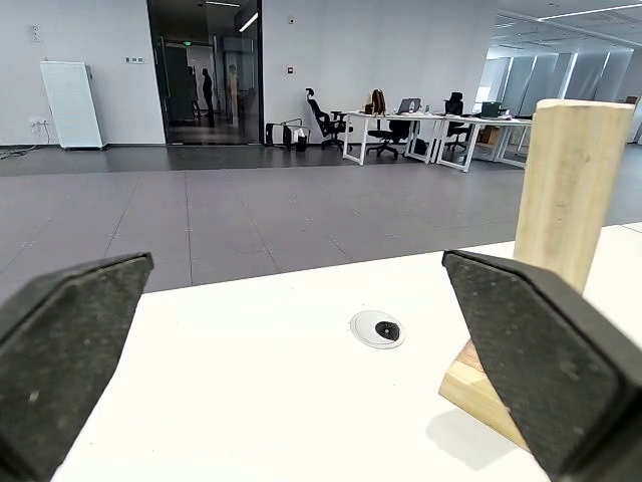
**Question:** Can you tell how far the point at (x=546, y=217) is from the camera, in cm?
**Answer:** 18.0 centimeters.

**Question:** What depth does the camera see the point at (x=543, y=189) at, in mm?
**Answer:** 175 millimeters.

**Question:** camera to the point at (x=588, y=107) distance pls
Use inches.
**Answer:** 5.8 inches.

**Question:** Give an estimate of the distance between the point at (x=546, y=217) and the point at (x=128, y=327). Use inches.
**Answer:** 8.5 inches.

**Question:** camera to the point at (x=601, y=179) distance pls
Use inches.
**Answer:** 6.3 inches.

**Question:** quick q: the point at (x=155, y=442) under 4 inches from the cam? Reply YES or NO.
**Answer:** NO.

